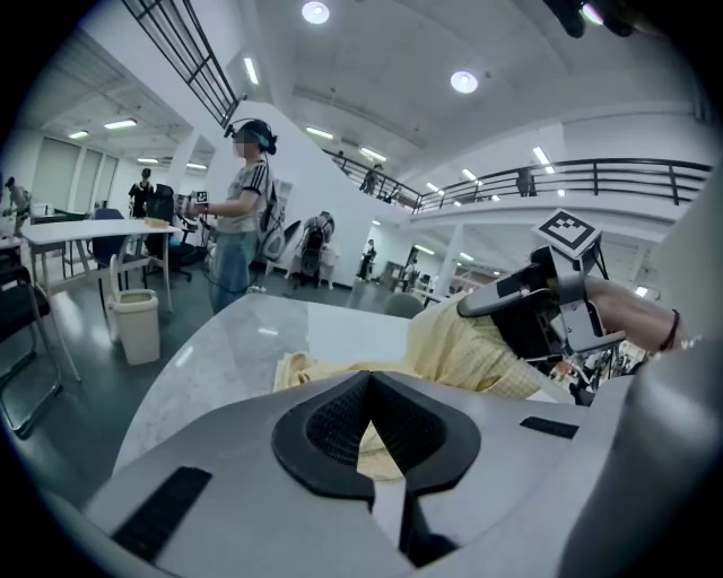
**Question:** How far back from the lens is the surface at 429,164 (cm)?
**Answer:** about 532.4 centimeters

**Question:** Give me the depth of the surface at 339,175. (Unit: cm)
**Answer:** about 335.1 centimeters

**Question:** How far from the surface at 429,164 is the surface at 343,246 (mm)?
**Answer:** about 4864 millimeters

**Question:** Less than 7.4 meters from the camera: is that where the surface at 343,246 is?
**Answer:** yes

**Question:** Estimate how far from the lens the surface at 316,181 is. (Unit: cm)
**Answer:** about 320.6 centimeters

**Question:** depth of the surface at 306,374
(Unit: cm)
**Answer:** about 21.9 centimeters

